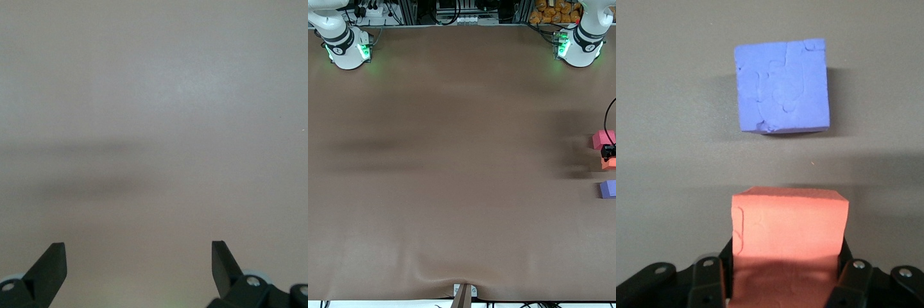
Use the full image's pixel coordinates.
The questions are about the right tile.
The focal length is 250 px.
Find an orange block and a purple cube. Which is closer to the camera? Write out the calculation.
Orange block: at (789, 240), depth ≈ 13.7 cm
Purple cube: at (782, 85), depth ≈ 16.7 cm
Depths: 13.7 < 16.7
Closer to the camera: orange block
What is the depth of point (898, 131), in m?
0.222
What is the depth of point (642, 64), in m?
0.231
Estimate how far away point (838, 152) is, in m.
0.226
